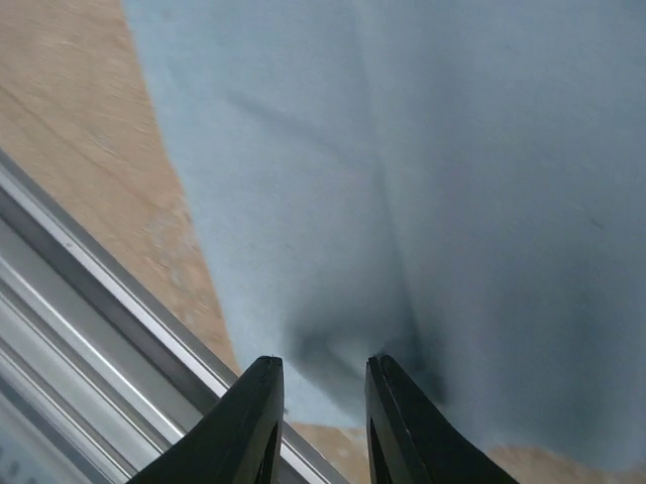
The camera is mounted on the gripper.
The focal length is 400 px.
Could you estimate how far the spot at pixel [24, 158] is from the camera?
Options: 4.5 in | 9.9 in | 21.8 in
4.5 in
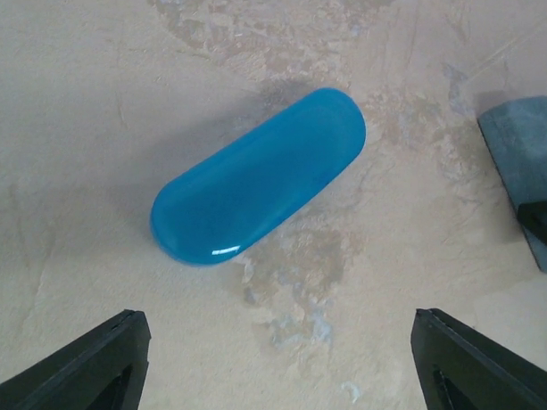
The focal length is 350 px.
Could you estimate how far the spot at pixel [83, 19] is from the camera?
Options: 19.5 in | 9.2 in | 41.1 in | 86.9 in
9.2 in
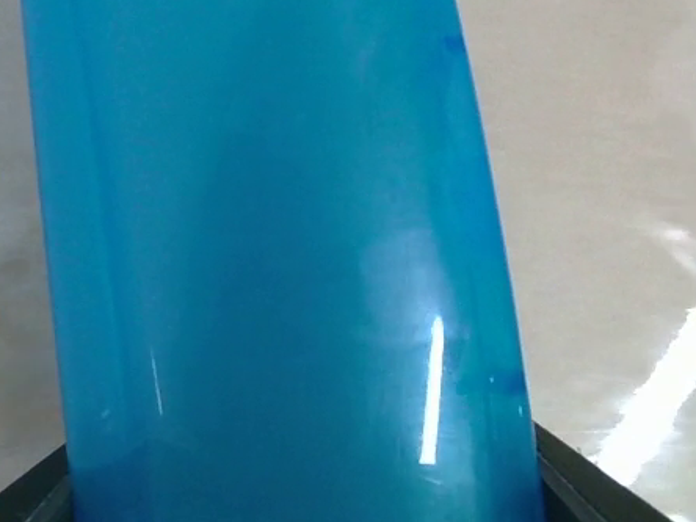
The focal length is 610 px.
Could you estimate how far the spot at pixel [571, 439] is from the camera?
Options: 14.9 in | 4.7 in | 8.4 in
4.7 in
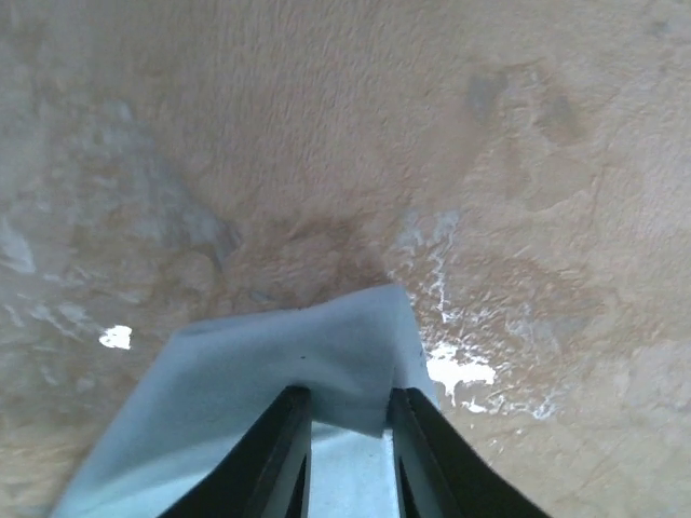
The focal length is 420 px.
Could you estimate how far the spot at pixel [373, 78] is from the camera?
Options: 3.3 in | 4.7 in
3.3 in
